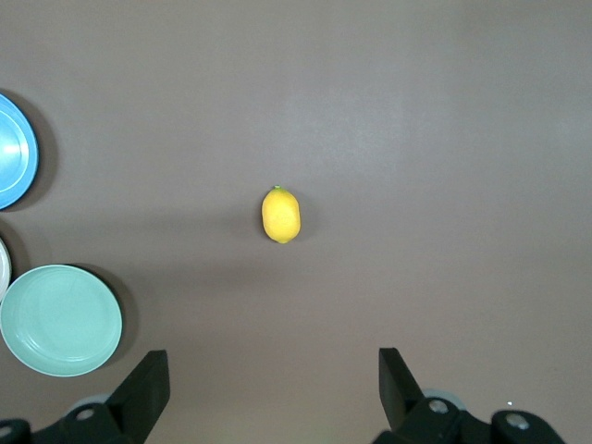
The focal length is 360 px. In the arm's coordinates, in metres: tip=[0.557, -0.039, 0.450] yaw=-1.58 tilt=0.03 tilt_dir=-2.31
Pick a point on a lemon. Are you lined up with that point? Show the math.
Lemon: pixel (280, 210)
Going straight down, the gripper lands at: (283, 227)
Gap right in the image ~ -0.003 m
Gap up in the image ~ 0.027 m
Image right, in the arm's axes = (cos(yaw), sin(yaw)) = (cos(-1.58), sin(-1.58)) = (-0.009, -1.000)
Image up, in the arm's axes = (-sin(yaw), cos(yaw)) = (1.000, -0.009)
Move = gap right * image right + gap up * image up = -0.003 * (-0.009, -1.000) + 0.027 * (1.000, -0.009) = (0.027, 0.003) m
Target = tip + move = (0.557, -0.039) + (0.027, 0.003) = (0.584, -0.036) m
Distance to move = sqrt(0.027**2 + 0.003**2) = 0.027 m
Lined up (within 0.02 m)? 0.027 >= 0.02, so no
